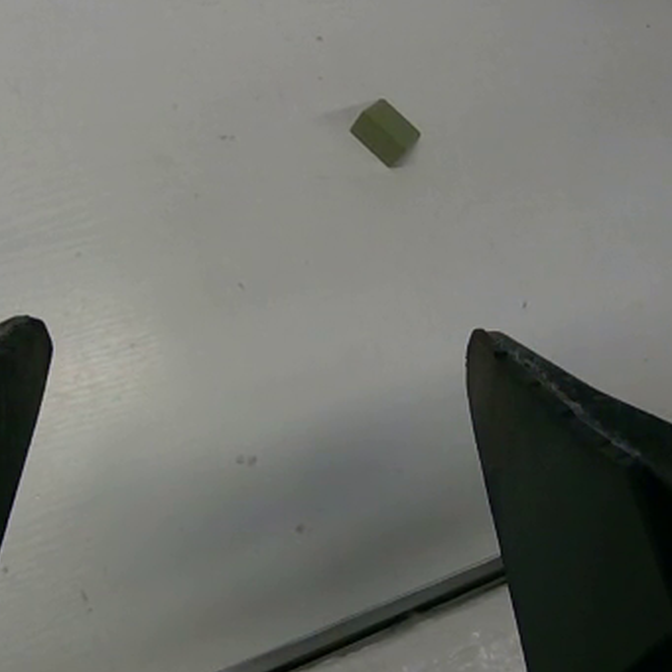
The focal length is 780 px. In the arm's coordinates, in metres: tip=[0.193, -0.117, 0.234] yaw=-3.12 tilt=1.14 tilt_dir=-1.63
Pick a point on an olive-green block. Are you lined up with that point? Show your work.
Olive-green block: at (383, 129)
Spot straight below the gripper: (185, 407)
Gap right in the image ≈ 0.095 m
Gap up in the image ≈ 0.142 m
Image right, in the arm's axes = (cos(yaw), sin(yaw)) = (cos(-3.12), sin(-3.12)) = (-1.000, -0.022)
Image up, in the arm's axes = (-sin(yaw), cos(yaw)) = (0.022, -1.000)
Move = gap right · image right + gap up · image up = 0.095 · (-1.000, -0.022) + 0.142 · (0.022, -1.000) = (-0.092, -0.144) m
New position = tip + move = (0.193, -0.117) + (-0.092, -0.144) = (0.101, -0.261) m
Length of the move = √((-0.092)² + (-0.144)²) = 0.171 m
Lined up (within 0.02 m)? 0.171 ≥ 0.02, so no
